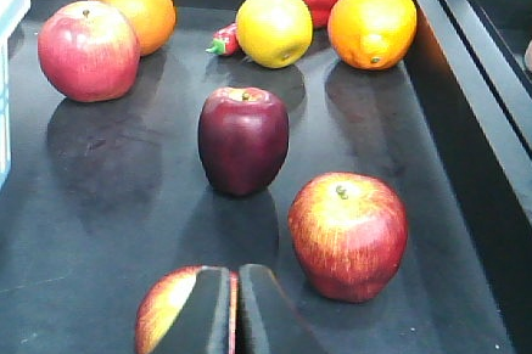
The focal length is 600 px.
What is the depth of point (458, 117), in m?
0.520
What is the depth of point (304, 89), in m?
0.647
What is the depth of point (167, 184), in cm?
50.4
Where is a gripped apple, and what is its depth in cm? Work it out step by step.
Pixel: (347, 223)
Edge pixels: (347, 173), (347, 301)
Size in pixels = 301 − 173 = 128 px
Physical size ≈ 8.3 cm
Depth = focal length × physical size / size in pixels = 600 × 8.3 / 128 = 38.9 cm
